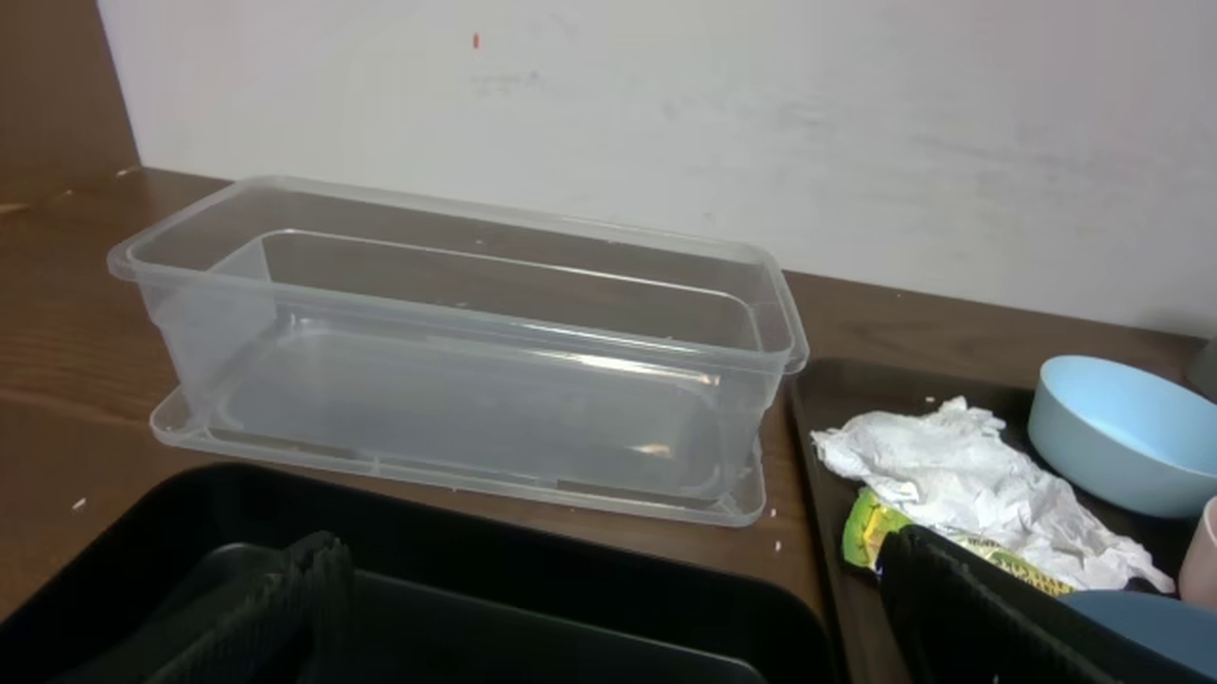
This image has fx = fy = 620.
Width-wise, the tub @ [457, 352] comes in at 171 mm.
In camera coordinates, the tub @ [457, 352] has a depth of 288 mm.
The physical length of the tub @ [457, 352] comes to roughly 300 mm.
